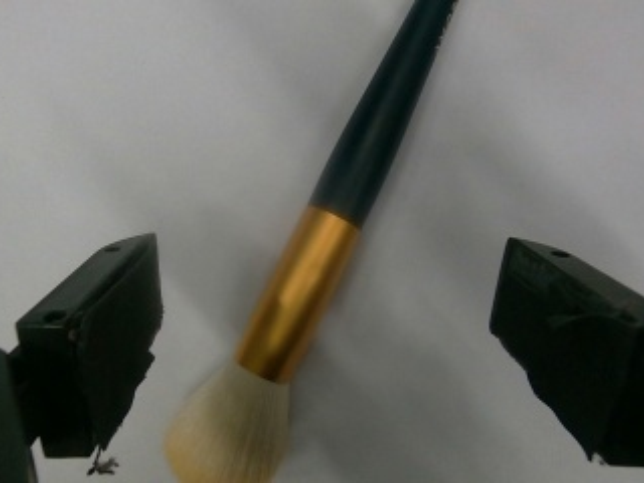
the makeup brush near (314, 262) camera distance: 116mm.
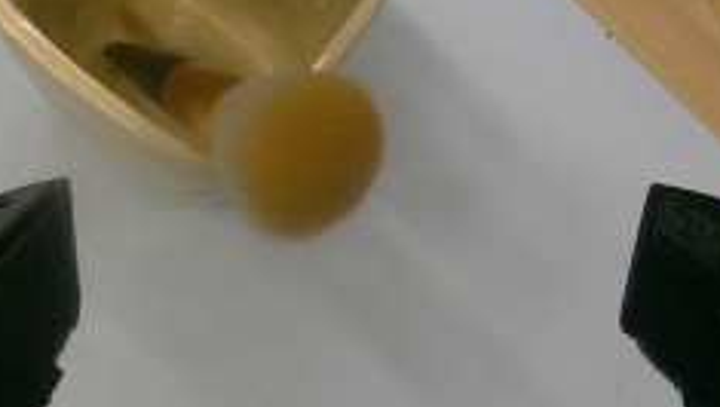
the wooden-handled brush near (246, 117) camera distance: 109mm.
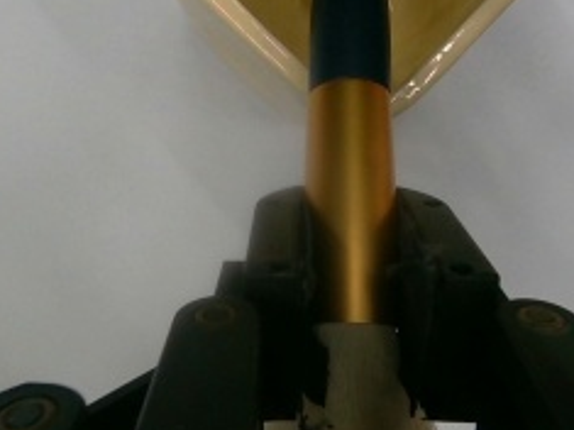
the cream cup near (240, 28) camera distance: 124mm.
